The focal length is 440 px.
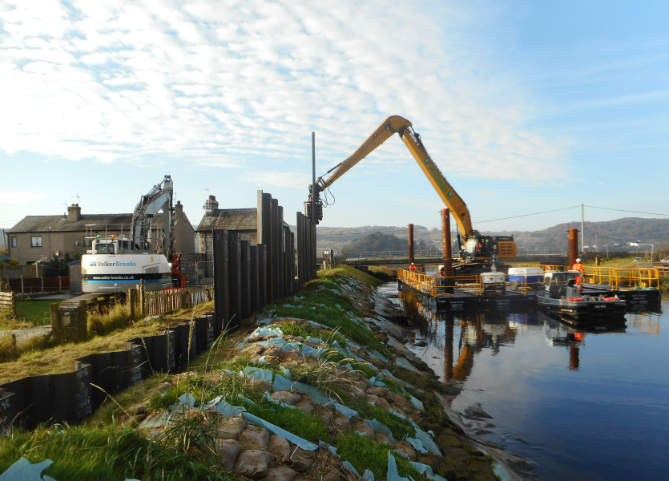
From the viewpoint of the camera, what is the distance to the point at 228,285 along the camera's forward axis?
982cm

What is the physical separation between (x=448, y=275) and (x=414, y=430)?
19679 mm

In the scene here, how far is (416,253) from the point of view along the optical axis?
6625 cm

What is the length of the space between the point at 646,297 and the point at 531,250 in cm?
5389

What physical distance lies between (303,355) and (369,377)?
1.41 meters

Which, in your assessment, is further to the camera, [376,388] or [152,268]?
[152,268]

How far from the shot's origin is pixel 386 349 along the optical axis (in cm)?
1162

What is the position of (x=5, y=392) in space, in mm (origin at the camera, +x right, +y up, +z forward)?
(-3464, -1597, 4656)

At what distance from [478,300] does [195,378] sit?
19021 millimetres

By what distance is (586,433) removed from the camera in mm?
8039

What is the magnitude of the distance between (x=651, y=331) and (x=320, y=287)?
13.3 meters

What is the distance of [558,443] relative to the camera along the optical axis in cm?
762

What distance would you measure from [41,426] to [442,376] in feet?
31.8

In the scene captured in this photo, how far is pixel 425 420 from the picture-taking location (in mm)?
7145

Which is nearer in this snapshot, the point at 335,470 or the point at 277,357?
the point at 335,470

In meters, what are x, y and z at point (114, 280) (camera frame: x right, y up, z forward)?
(-9.05, -1.66, 18.17)

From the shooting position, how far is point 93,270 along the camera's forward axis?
1811 cm

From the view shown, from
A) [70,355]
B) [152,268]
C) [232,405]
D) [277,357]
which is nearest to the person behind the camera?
[232,405]

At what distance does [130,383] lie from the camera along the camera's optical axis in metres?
6.39

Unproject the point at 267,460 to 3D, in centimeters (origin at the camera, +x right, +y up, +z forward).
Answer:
(-57, -185, 372)

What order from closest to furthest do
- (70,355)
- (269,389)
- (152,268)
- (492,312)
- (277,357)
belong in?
1. (269,389)
2. (277,357)
3. (70,355)
4. (152,268)
5. (492,312)

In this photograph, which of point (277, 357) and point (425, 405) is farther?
point (425, 405)

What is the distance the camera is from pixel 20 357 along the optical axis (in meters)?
8.76
